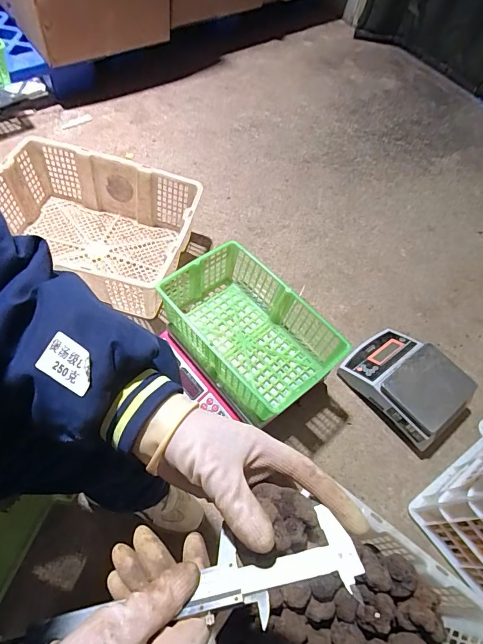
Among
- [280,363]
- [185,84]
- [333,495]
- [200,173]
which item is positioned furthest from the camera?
[185,84]

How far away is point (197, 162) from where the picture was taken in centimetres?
129.0

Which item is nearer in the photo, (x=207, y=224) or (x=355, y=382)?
(x=355, y=382)

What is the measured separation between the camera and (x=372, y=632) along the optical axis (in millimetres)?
571

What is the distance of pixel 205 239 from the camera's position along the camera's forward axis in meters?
1.100

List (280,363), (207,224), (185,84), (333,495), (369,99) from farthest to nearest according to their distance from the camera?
(369,99), (185,84), (207,224), (280,363), (333,495)

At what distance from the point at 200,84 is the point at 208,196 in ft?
1.877

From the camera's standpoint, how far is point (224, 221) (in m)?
1.156

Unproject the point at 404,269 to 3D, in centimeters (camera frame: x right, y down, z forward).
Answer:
(46.6, -14.4, 118.1)

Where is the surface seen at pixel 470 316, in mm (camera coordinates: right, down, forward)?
(621, -5, 1114)

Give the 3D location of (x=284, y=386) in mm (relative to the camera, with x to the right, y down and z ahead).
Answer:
(83, 135, 773)

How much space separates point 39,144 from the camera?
94.7 centimetres

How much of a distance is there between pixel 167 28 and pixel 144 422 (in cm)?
143.8

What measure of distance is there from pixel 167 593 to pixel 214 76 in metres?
1.743

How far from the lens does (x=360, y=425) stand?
86.7 centimetres

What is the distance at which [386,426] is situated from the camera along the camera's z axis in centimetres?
87.3

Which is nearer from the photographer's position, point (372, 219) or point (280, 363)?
point (280, 363)

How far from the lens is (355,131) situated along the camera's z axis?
1.557m

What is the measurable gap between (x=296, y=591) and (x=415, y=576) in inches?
7.52

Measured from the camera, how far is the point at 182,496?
0.676 meters

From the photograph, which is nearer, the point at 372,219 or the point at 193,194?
the point at 193,194

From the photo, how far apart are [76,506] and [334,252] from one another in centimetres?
94.1

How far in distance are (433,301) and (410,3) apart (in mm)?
1519
